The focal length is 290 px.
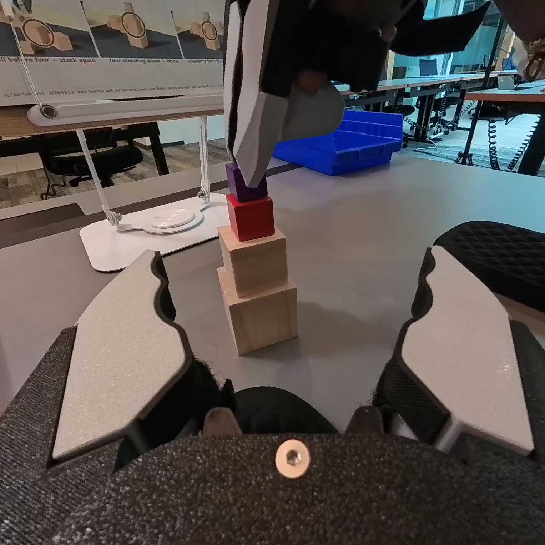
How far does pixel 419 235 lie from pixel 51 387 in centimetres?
38.5

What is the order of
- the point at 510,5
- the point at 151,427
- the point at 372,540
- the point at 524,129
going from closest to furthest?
the point at 372,540, the point at 151,427, the point at 510,5, the point at 524,129

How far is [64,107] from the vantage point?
0.28 m

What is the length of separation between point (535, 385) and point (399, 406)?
1.19 inches

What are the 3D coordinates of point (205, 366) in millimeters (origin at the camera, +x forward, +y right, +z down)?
(221, -47, 67)

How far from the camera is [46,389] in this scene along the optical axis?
7.2 cm

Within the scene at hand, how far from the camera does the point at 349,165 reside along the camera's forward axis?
0.59 meters

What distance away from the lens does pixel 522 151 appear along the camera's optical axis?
2.08 meters

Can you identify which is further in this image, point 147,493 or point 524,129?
point 524,129

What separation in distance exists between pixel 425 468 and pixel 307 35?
15.6 centimetres

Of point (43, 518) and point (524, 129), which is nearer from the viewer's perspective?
point (43, 518)

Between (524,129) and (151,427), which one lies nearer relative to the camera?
(151,427)

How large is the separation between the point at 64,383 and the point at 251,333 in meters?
0.15

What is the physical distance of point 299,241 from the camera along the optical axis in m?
0.37

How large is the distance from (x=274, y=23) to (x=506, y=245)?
12.45 inches

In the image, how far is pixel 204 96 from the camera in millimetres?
337

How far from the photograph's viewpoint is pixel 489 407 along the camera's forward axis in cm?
5.9

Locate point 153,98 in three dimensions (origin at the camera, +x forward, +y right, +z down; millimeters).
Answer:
(326, -131, -198)

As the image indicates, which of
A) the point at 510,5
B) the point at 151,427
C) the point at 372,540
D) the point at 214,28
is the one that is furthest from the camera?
the point at 214,28

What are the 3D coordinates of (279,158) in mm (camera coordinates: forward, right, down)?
(736, 26, -304)

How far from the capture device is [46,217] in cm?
49.7

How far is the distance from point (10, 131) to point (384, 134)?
66.3 centimetres

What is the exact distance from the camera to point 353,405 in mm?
185
